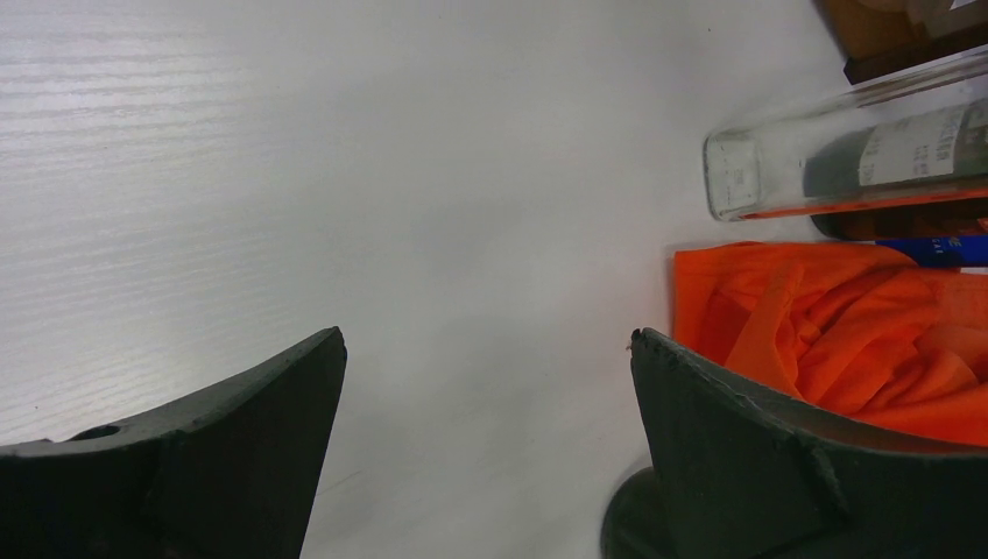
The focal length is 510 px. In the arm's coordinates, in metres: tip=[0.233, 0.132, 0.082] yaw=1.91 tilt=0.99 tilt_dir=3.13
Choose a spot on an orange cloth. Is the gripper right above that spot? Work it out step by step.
Orange cloth: at (841, 325)
Spot straight below the gripper: (406, 322)
Error right in the image ≈ 0.253 m
Error up in the image ≈ -0.008 m
Image right, in the arm's axes = (cos(yaw), sin(yaw)) = (cos(1.91), sin(1.91)) = (-0.333, 0.943)
Image up, in the arm's axes = (-sin(yaw), cos(yaw)) = (-0.943, -0.333)
Move = error right × image right + error up × image up = 0.253 × (-0.333, 0.943) + (-0.008) × (-0.943, -0.333) = (-0.077, 0.241) m
New position = tip + move = (0.233, 0.132) + (-0.077, 0.241) = (0.156, 0.373) m
Length of the move = √((-0.077)² + 0.241²) = 0.253 m
Lined up (within 0.02 m)? 0.253 ≥ 0.02, so no
